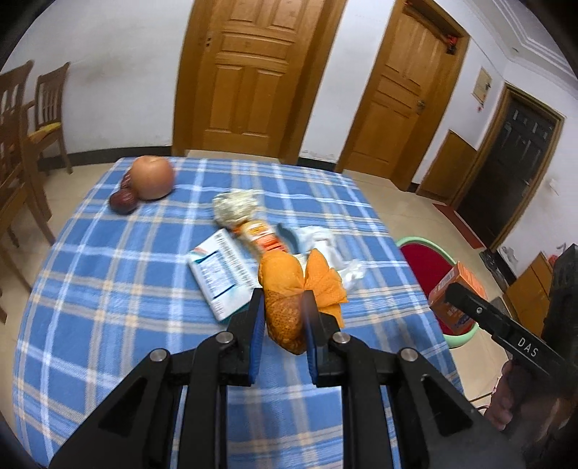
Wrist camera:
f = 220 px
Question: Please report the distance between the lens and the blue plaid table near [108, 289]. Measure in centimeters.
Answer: It's roughly 17.8 cm from the lens.

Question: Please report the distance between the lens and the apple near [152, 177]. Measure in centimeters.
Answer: It's roughly 26.4 cm from the lens.

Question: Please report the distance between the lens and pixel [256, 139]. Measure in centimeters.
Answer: It's roughly 170.4 cm from the lens.

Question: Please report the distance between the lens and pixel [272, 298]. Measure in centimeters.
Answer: It's roughly 11.2 cm from the lens.

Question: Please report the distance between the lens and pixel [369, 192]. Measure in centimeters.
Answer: It's roughly 184.5 cm from the lens.

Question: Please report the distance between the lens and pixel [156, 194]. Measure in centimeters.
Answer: It's roughly 28.5 cm from the lens.

